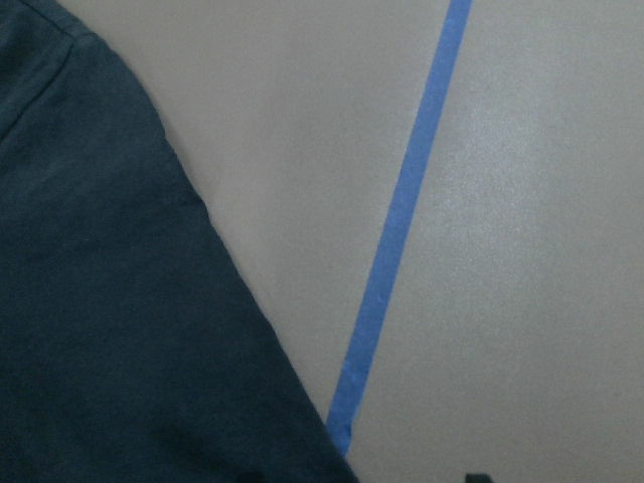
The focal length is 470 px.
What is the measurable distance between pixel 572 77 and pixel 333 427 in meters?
0.184

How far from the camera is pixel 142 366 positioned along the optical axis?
17.4 cm

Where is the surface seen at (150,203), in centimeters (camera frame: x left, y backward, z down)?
(7.3, -19.7, -1.5)

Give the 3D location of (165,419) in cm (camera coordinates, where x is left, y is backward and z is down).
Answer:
(5.7, -16.7, 6.4)

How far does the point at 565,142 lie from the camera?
7.88 inches

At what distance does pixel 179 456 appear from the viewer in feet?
0.534

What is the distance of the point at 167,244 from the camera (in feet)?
0.627

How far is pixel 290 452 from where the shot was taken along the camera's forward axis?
161 mm

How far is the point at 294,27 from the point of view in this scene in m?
0.230

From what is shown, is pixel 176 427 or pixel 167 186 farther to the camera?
pixel 167 186

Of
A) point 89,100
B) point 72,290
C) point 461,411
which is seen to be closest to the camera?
point 461,411

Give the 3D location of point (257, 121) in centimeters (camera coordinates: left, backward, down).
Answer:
(3.0, -21.1, -5.4)

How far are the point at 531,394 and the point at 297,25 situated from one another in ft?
0.637

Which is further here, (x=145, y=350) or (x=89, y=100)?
(x=89, y=100)

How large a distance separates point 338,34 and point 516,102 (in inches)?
3.54

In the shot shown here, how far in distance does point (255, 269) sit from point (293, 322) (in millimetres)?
27

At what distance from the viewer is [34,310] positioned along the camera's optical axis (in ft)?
0.600

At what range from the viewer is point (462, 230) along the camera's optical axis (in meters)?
0.188

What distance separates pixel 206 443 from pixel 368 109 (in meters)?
0.152

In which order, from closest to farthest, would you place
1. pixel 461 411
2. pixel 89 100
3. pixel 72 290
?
pixel 461 411 → pixel 72 290 → pixel 89 100

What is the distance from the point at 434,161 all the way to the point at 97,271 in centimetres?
14.7

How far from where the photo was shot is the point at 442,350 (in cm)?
17.2

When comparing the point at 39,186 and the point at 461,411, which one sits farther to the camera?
the point at 39,186
